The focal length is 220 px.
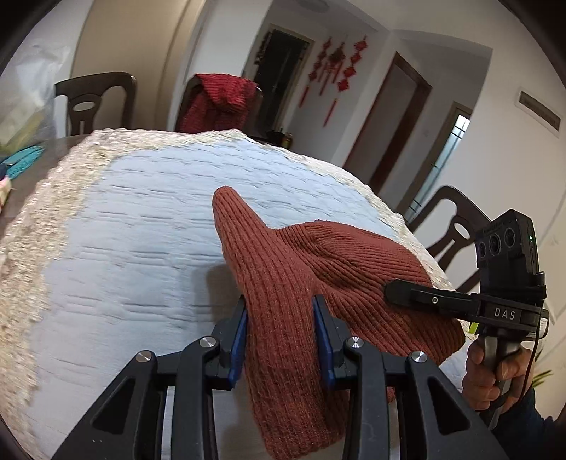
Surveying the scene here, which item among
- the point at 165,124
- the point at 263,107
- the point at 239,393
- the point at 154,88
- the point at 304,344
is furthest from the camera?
the point at 263,107

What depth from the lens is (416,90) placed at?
6.569ft

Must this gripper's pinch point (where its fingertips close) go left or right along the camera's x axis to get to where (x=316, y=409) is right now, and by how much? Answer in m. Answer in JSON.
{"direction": "right", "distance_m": 0.018}

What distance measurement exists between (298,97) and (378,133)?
1.383m

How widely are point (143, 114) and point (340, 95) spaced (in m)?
2.260

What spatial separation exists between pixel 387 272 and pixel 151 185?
1.033 feet

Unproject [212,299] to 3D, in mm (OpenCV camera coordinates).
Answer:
(-60, 50, 182)

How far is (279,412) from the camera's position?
0.257ft

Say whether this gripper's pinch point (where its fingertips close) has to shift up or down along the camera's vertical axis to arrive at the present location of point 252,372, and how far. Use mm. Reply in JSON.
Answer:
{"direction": "down", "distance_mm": 25}

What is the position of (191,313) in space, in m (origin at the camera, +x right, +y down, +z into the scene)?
(-0.074, 0.058, 0.165)

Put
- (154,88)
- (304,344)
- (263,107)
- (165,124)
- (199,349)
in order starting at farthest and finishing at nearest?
(263,107) > (165,124) > (154,88) > (304,344) > (199,349)

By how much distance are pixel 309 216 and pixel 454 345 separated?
0.910ft

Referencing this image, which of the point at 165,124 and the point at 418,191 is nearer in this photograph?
the point at 165,124

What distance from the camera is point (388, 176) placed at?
273.8cm

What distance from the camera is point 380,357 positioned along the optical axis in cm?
6.9

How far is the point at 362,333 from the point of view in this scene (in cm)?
13.8

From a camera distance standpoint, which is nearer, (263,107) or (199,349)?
(199,349)

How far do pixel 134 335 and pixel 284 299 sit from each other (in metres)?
0.124

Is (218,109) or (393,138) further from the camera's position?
(393,138)

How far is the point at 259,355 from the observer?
0.091 metres

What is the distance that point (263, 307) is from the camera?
0.331ft

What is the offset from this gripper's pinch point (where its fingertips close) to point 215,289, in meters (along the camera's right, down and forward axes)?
(-0.059, 0.007, 0.062)

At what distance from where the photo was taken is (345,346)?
0.078m

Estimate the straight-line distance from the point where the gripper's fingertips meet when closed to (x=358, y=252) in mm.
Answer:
83

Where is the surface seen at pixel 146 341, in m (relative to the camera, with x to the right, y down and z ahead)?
(-0.101, 0.074, 0.131)

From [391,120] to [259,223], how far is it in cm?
319.6

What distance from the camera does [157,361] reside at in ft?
0.225
